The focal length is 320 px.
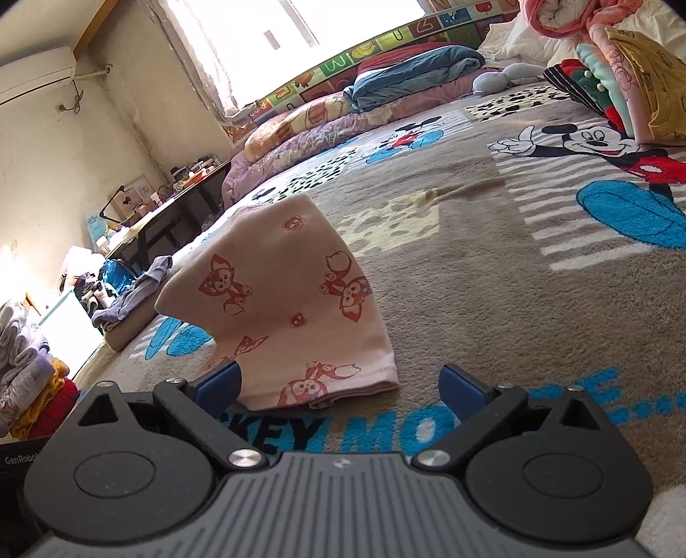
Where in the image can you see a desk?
(170,213)

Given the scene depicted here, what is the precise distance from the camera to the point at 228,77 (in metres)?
1.552

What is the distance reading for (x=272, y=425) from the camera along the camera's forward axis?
0.650 ft

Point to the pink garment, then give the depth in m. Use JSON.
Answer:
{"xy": [291, 309], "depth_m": 0.252}

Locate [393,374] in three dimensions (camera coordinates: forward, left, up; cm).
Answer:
(17.6, -2.9, -5.4)

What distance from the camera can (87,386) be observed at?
1.522ft

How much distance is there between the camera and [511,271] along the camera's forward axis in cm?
20.1

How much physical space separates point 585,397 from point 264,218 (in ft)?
0.779

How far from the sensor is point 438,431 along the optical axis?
0.140 meters

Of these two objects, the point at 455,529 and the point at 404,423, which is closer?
the point at 455,529

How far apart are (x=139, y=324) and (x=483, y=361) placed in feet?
2.023

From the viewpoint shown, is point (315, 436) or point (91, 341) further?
point (91, 341)

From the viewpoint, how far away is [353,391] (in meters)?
0.180

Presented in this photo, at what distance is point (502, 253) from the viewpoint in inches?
8.68

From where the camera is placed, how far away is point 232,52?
1533 mm

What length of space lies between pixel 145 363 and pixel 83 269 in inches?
51.23

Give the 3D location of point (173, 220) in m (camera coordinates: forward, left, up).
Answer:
(2.148, 1.270, 0.450)

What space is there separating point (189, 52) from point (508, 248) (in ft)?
6.620

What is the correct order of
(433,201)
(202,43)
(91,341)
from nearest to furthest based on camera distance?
(433,201) < (91,341) < (202,43)
